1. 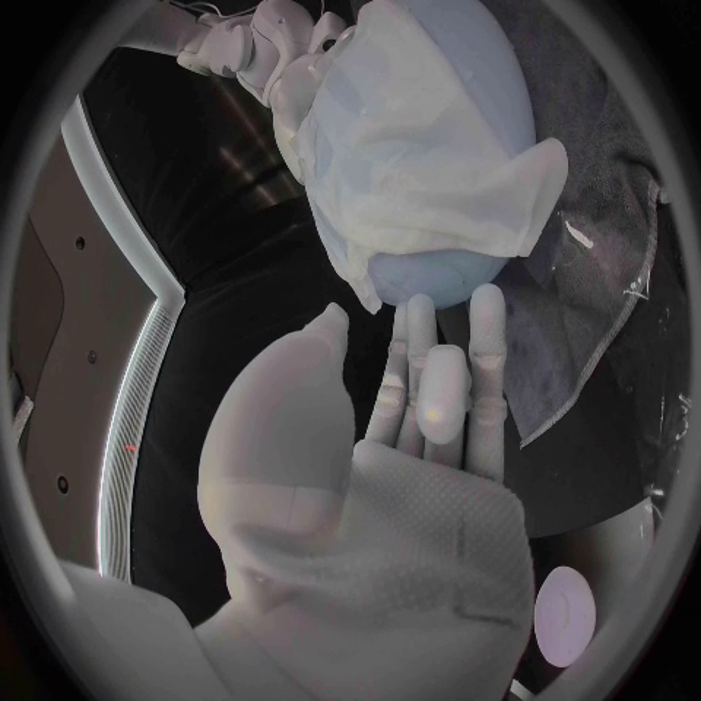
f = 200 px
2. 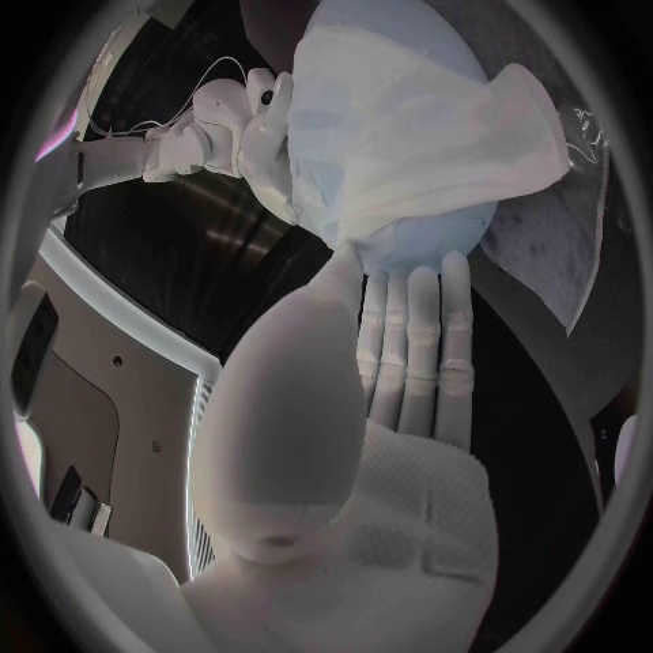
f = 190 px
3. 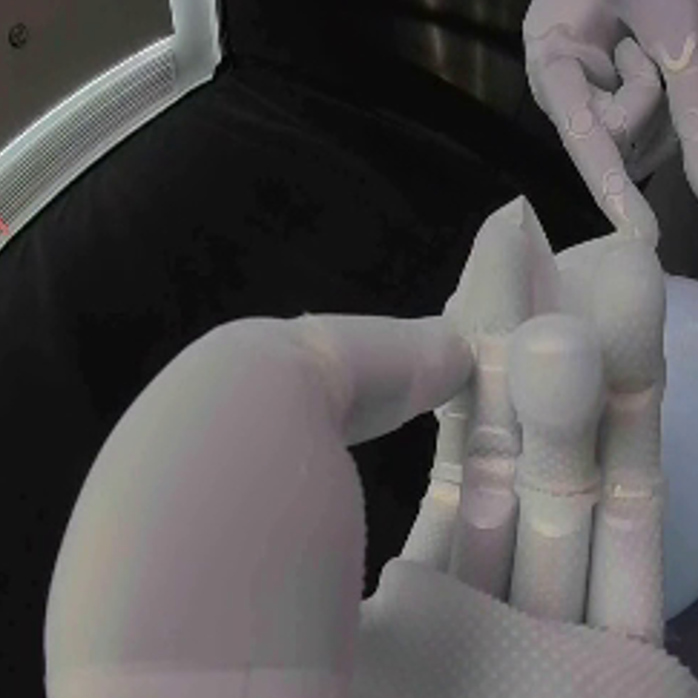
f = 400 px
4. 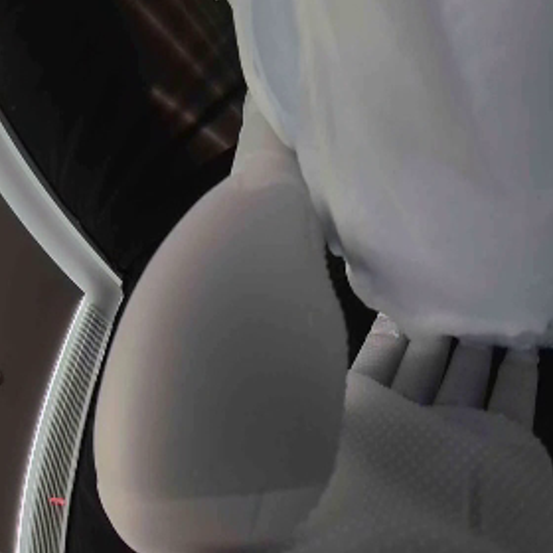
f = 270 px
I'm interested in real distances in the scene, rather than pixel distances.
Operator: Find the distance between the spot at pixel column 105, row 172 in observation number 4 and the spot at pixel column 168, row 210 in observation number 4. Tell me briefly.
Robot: Looks like 14.9 inches.
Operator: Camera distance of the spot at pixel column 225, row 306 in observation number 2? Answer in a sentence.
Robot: It's about 51.8 inches away.
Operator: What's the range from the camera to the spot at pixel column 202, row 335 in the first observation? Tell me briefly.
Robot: Estimated at 39.9 inches.
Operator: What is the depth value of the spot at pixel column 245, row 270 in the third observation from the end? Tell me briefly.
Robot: Somewhere near 47.7 inches.
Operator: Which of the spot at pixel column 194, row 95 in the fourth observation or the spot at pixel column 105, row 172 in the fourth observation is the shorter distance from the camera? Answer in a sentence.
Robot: The spot at pixel column 194, row 95 in the fourth observation is nearer.
